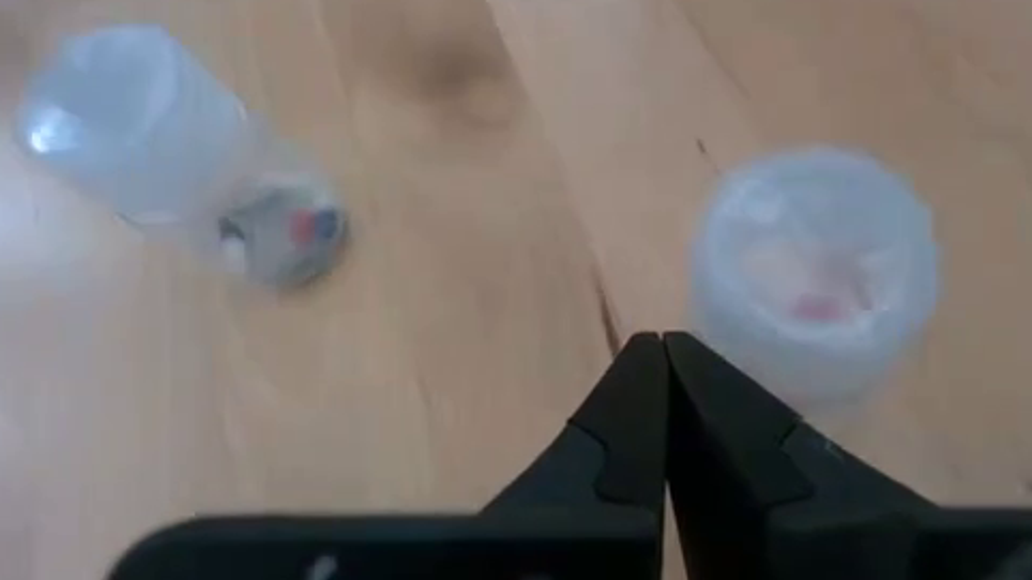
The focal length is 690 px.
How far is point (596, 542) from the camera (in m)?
0.034
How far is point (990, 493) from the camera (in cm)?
12.8
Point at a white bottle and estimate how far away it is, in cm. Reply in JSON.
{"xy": [138, 125], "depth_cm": 12.4}
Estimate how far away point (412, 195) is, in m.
0.175
